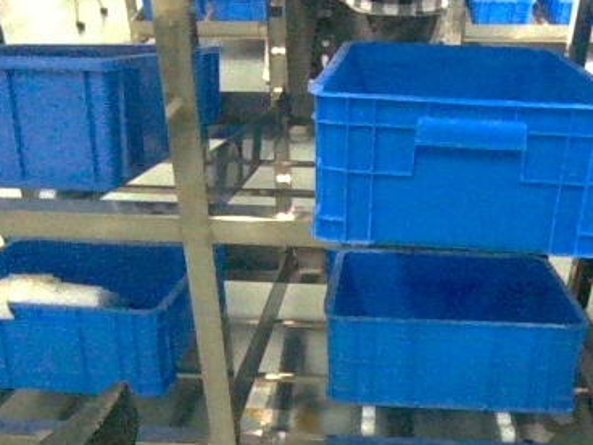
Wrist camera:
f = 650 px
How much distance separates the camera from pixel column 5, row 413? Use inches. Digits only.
50.5

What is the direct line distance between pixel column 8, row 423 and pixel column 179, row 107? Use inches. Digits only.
26.2

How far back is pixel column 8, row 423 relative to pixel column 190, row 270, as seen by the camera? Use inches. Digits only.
9.3

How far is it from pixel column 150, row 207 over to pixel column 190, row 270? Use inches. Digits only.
3.7

